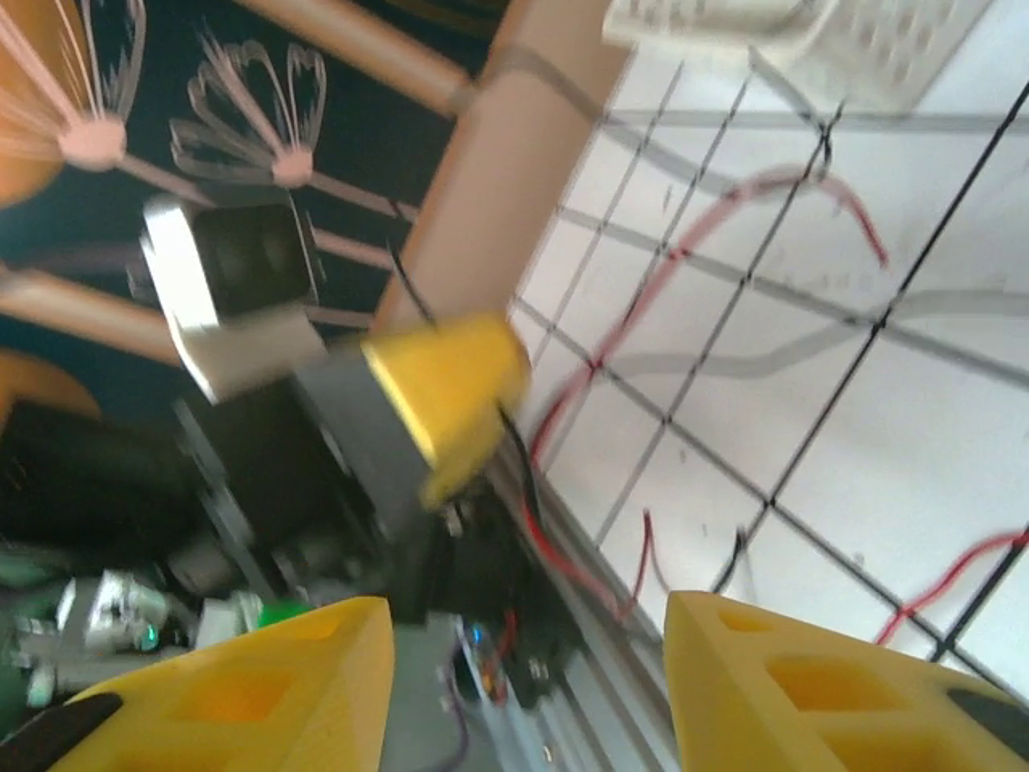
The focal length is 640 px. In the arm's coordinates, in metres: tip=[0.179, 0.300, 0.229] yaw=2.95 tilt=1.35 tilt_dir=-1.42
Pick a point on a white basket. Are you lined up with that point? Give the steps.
White basket: pixel (865, 52)
Where the gripper would land if lowered straight down: right of the image
Offset right in the image ≈ 0.065 m, after correcting for the viewing angle (in raw pixels, the point is left of the landing spot)
Offset up in the image ≈ 0.275 m
Image right, in the arm's axes = (cos(yaw), sin(yaw)) = (cos(2.95), sin(2.95)) = (-0.982, 0.190)
Image up, in the arm's axes = (-sin(yaw), cos(yaw)) = (-0.190, -0.982)
Move = offset right * image right + offset up * image up = 0.065 * (-0.982, 0.190) + 0.275 * (-0.190, -0.982) = (-0.116, -0.258) m
New position = tip + move = (0.179, 0.300) + (-0.116, -0.258) = (0.063, 0.042) m
Distance to move = sqrt((-0.116)^2 + (-0.258)^2) = 0.283 m
Lined up (within 0.02 m)? 0.283 >= 0.02, so no
